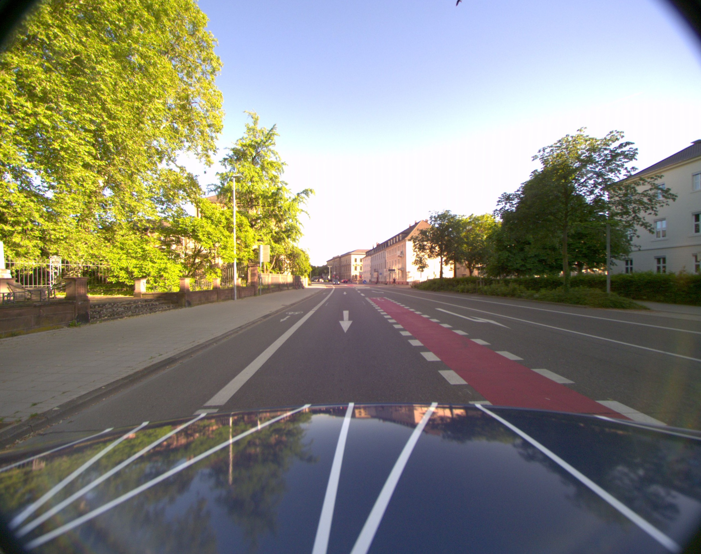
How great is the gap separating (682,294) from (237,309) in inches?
942

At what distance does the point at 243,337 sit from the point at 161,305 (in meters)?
7.33

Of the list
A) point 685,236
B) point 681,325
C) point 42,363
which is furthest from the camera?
point 685,236

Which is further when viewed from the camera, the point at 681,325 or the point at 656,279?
the point at 656,279

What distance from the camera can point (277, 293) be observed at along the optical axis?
83.0ft

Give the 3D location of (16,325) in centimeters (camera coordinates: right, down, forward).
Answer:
(-832, 114, 610)

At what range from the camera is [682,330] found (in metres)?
7.58

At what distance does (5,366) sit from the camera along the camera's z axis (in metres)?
4.52

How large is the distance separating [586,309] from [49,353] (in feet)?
66.1

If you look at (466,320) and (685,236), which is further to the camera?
(685,236)

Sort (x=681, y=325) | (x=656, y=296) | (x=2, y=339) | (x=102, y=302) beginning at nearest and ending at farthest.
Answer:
1. (x=2, y=339)
2. (x=681, y=325)
3. (x=102, y=302)
4. (x=656, y=296)

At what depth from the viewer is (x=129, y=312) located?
32.8ft

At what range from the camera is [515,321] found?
8.98 m

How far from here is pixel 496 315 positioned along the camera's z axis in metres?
10.7

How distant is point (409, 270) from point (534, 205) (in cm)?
4444

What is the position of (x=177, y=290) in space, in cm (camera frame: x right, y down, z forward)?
(-1059, 62, 1493)

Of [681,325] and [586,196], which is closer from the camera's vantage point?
[681,325]

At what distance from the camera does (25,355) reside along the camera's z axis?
5126 mm

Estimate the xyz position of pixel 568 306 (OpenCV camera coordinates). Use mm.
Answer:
(12021, 1477, 13683)

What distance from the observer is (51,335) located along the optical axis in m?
6.80

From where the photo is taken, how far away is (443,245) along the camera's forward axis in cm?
3174

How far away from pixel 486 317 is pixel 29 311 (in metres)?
14.2

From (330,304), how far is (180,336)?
941 cm
